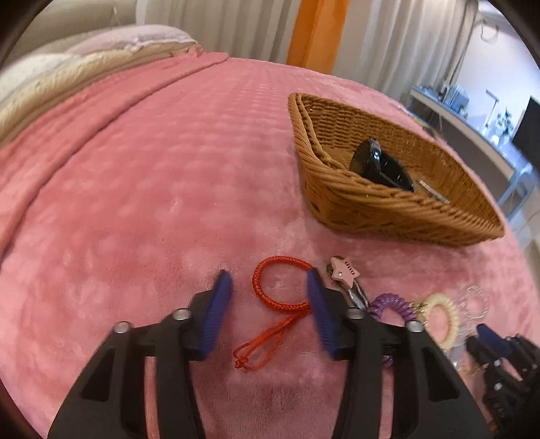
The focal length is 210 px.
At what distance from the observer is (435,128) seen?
5.144ft

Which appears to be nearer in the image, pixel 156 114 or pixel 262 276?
pixel 262 276

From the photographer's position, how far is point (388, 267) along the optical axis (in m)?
0.144

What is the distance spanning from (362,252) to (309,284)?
0.062m

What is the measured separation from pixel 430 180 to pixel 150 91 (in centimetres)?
56.2

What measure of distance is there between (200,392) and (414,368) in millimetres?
94

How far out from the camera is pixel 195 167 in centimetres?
18.1

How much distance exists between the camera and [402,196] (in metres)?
0.103

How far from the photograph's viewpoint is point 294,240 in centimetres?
14.6

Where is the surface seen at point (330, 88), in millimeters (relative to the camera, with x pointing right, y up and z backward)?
(219, 484, -610)

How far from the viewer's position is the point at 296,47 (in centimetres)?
129.3

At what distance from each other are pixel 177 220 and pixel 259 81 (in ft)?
1.710

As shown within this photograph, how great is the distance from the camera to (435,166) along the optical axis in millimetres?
251

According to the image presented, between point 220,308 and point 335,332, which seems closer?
point 335,332

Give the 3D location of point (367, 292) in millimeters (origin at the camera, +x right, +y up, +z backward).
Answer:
(68, -48, -128)

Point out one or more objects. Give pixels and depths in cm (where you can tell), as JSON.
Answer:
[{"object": "bed", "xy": [134, 189], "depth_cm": 15.1}, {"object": "red cord bracelet", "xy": [280, 286]}, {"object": "basket", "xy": [388, 202], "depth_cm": 9.9}]

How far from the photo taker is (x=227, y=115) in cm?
27.3
